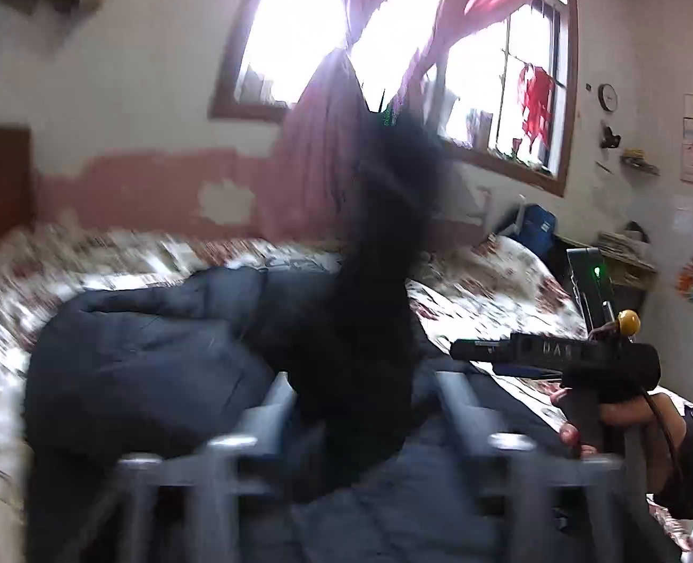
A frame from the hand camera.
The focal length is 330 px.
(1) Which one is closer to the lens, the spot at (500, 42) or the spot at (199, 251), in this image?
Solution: The spot at (500, 42) and the spot at (199, 251) differ in depth, and the closer of them is the spot at (199, 251).
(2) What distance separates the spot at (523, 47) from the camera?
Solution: The range from the camera to the spot at (523, 47) is 1.28 meters.
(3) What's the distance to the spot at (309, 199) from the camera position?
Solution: The spot at (309, 199) has a depth from the camera of 1.21 meters.
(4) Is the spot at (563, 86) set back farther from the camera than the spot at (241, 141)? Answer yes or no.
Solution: yes
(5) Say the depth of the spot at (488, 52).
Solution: The distance between the lens and the spot at (488, 52) is 1.25 meters.
